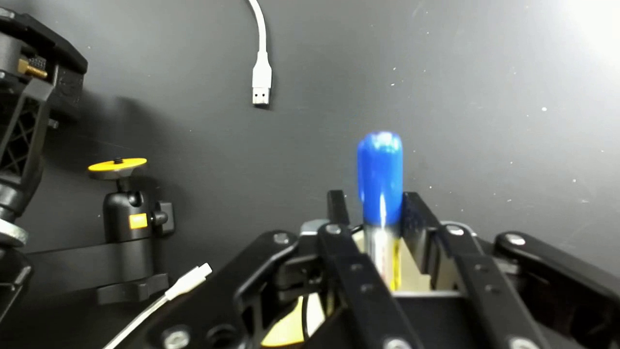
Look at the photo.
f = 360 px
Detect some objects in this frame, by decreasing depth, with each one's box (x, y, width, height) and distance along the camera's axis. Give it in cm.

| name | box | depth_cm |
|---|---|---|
| white USB cable | [248, 0, 24, 105] | 26.9 |
| white USB cable | [103, 263, 109, 86] | 25.2 |

